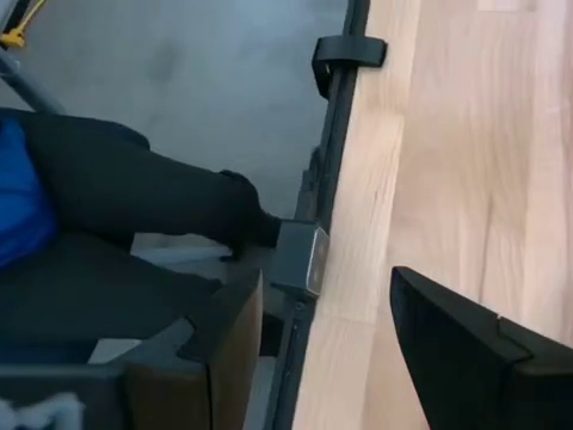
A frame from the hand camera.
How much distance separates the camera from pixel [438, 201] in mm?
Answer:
286
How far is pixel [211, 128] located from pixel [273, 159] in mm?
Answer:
256
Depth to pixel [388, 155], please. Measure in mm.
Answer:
305
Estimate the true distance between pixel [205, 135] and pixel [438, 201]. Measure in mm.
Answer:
1121
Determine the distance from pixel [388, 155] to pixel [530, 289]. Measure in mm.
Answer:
137
